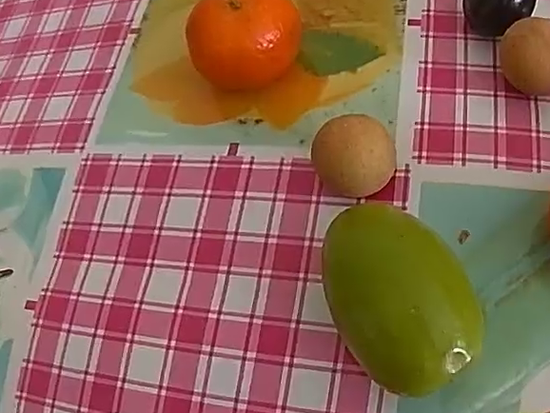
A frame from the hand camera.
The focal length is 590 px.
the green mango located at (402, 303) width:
35 millimetres.
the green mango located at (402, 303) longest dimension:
52 millimetres.
